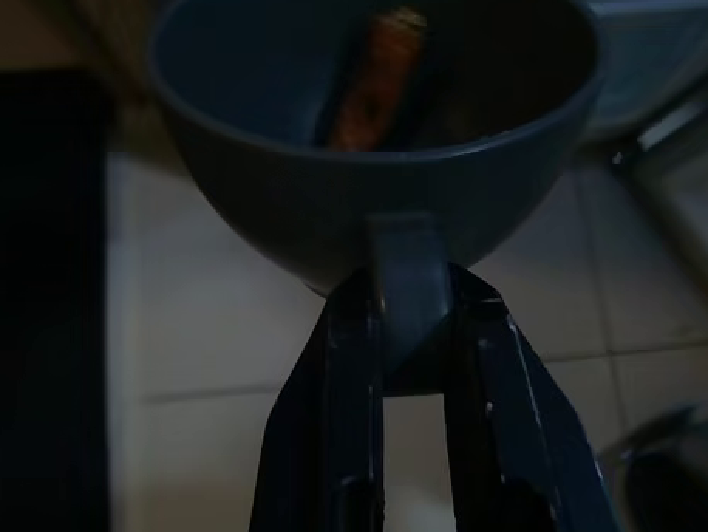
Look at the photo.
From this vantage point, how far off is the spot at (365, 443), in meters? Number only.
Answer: 0.069
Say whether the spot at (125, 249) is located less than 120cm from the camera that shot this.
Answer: Yes
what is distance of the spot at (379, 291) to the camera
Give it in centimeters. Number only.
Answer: 9.5
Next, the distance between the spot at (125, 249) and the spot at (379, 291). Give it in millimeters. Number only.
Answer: 666
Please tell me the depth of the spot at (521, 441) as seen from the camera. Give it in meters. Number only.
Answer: 0.069
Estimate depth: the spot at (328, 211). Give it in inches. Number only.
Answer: 4.3
